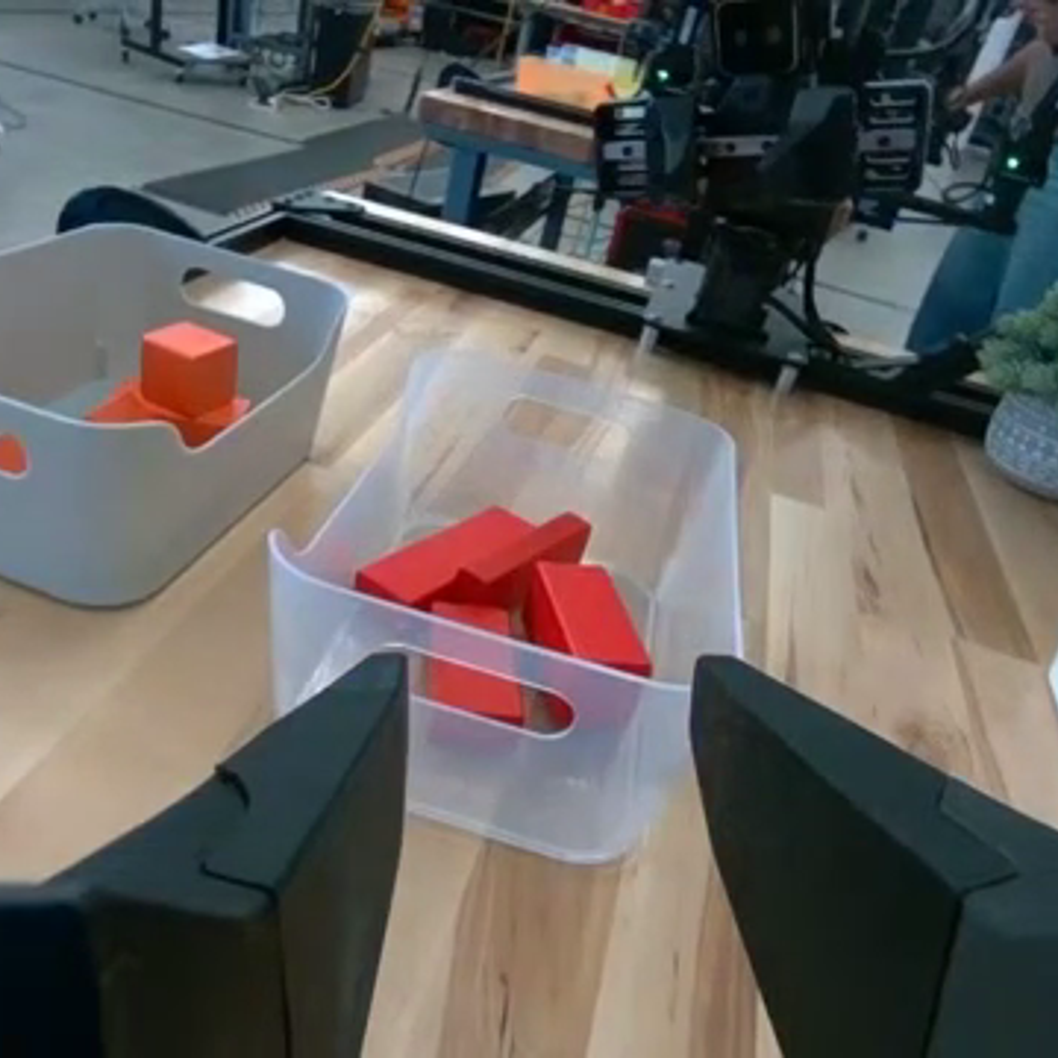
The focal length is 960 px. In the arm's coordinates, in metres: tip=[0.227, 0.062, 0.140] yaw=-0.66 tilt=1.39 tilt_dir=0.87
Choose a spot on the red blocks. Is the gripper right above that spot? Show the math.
Red blocks: pixel (498, 589)
Going straight down, the gripper lands: below the image
Gap right in the image ≈ 0.022 m
Gap up in the image ≈ 0.234 m
Image right, in the arm's axes = (cos(yaw), sin(yaw)) = (cos(-0.66), sin(-0.66)) = (0.790, -0.613)
Image up, in the arm's axes = (-sin(yaw), cos(yaw)) = (0.613, 0.790)
Move = gap right · image right + gap up · image up = 0.022 · (0.790, -0.613) + 0.234 · (0.613, 0.790) = (0.161, 0.171) m
New position = tip + move = (0.227, 0.062) + (0.161, 0.171) = (0.388, 0.233) m
Length of the move = √(0.161² + 0.171²) = 0.235 m
Lined up (within 0.02 m)? 0.235 ≥ 0.02, so no
